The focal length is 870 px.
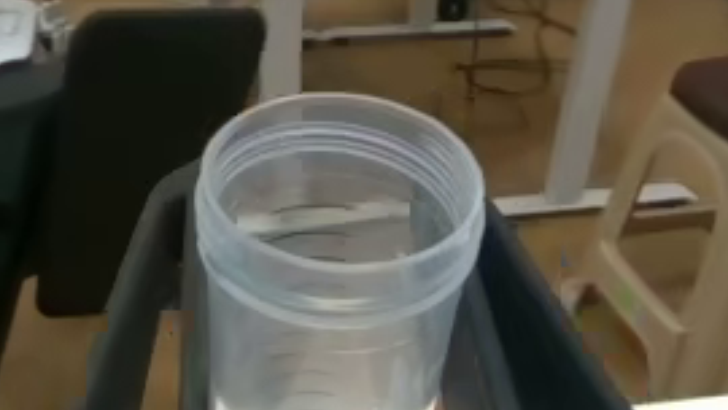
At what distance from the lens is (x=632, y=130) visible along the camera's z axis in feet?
7.224

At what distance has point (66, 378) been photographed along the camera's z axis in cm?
135.4

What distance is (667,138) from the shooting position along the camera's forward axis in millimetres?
1361

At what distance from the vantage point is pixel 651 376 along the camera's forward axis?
4.577 feet

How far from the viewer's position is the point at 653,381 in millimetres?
1388

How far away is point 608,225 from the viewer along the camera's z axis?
151.8 cm

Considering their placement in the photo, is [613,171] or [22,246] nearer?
[22,246]

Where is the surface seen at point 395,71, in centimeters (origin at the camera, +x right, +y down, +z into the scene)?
(7.5, -35.7, 238.5)

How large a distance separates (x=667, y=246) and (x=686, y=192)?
19.0 cm

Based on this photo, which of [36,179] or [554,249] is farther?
[554,249]

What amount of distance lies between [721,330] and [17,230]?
3.156ft

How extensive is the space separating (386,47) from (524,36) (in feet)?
1.381

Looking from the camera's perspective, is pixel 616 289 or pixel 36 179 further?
pixel 616 289

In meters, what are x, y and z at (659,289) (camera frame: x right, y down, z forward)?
(0.522, 0.154, 1.644)

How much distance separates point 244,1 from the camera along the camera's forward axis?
2772 mm

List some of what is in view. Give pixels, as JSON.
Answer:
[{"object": "empty clear test tube", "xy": [335, 370]}]

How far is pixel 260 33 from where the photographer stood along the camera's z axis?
3.019 feet

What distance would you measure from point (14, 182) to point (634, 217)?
1.079 meters
